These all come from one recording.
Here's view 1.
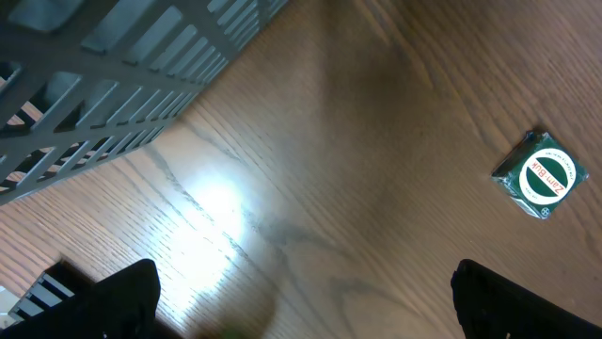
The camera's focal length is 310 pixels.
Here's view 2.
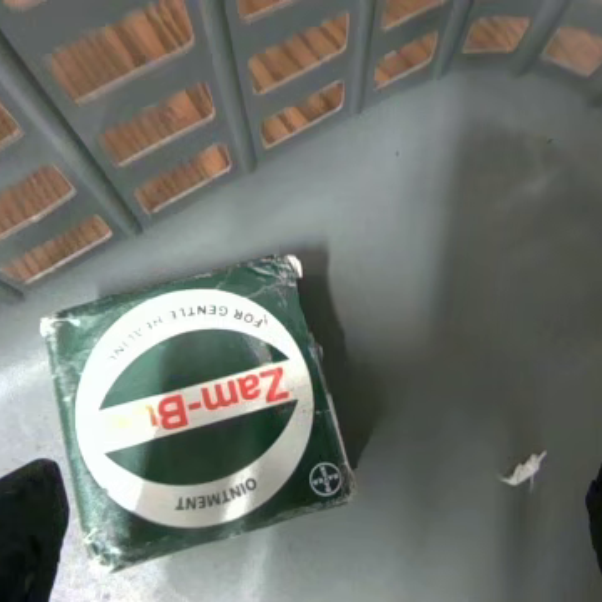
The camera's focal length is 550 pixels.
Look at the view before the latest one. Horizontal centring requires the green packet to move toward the left.
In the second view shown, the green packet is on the left.
